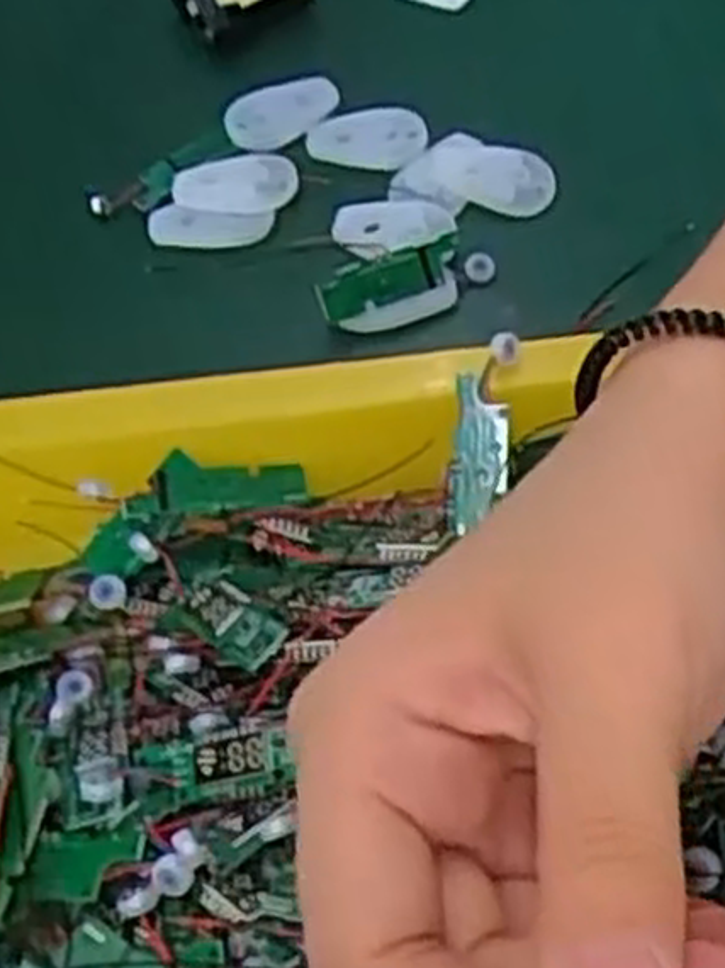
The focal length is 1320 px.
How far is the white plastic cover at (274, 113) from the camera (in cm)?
40.6
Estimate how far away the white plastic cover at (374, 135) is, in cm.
39.7
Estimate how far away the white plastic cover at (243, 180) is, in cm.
38.3
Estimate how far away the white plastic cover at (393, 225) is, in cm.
37.5
